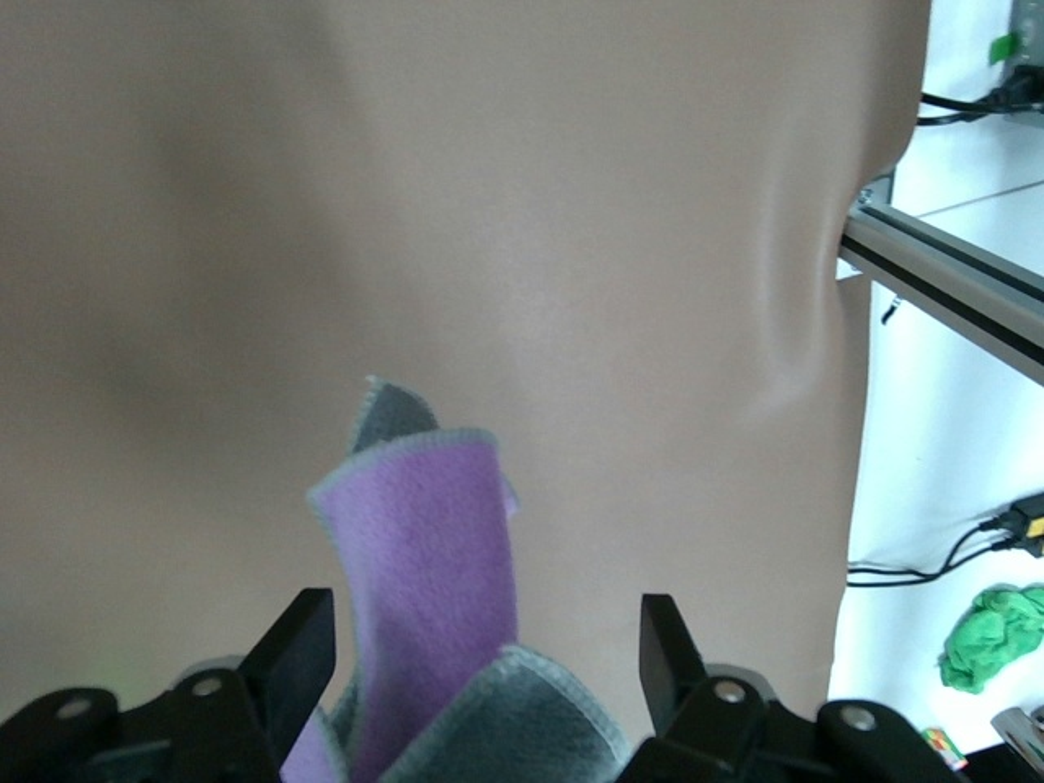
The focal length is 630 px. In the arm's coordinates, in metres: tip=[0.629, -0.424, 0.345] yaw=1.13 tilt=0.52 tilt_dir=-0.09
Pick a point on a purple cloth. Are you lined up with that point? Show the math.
Purple cloth: pixel (411, 513)
Going straight down, the gripper lands at: (465, 515)
Offset right in the image ~ -0.017 m
Offset up in the image ~ 0.000 m
Image right, in the arm's axes = (cos(yaw), sin(yaw)) = (cos(1.13), sin(1.13)) = (0.427, 0.904)
Image up, in the arm's axes = (-sin(yaw), cos(yaw)) = (-0.904, 0.427)
Move = offset right * image right + offset up * image up = -0.017 * (0.427, 0.904) + 0.000 * (-0.904, 0.427) = (-0.007, -0.015) m
New position = tip + move = (0.629, -0.424) + (-0.007, -0.015) = (0.622, -0.439) m
Length of the move = sqrt((-0.007)**2 + (-0.015)**2) = 0.017 m
Lined up (within 0.02 m)? 0.017 < 0.02, so yes
